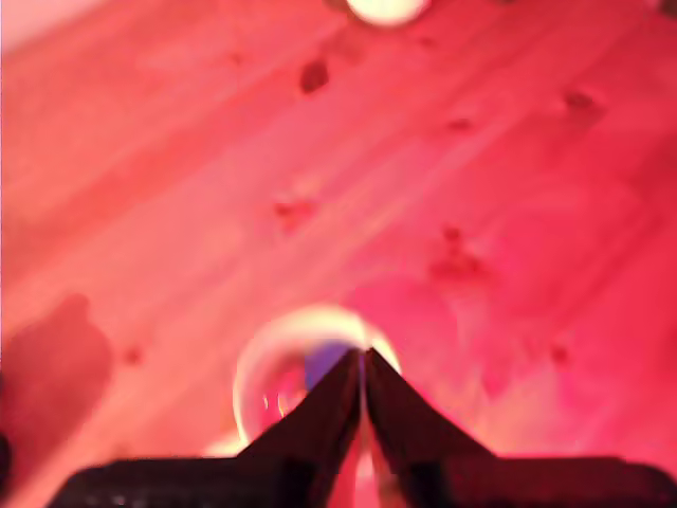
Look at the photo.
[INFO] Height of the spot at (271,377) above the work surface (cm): 5.9
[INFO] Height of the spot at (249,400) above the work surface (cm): 7.6
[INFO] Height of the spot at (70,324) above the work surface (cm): 0.0
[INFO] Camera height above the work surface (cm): 31.7
